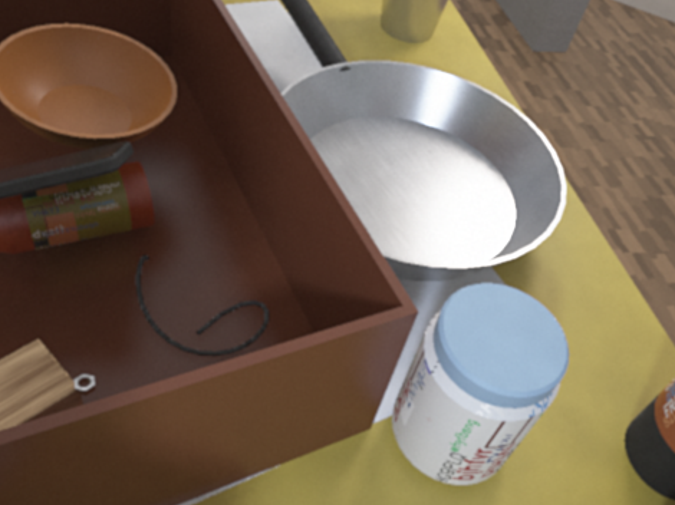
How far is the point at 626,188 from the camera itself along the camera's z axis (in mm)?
2117

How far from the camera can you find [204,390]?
28.2 cm

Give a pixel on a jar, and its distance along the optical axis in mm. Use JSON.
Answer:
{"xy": [478, 382], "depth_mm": 314}

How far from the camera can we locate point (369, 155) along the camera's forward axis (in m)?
0.566

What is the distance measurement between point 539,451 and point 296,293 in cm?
18.6

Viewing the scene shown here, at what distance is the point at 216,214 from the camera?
0.496 m

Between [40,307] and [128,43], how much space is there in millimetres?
195

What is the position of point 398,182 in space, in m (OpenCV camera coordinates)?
(0.051, -0.058, 0.549)

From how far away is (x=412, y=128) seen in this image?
60.1 cm

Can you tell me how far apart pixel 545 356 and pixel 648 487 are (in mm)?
151

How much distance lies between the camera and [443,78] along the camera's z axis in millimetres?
595

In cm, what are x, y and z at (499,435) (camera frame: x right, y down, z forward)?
(8.2, 9.3, 33.6)

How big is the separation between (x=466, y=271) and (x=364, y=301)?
0.132 meters

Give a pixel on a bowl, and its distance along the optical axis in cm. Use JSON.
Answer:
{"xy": [82, 85], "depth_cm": 48.5}

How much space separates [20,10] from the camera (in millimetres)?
533

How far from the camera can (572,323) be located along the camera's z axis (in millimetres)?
483
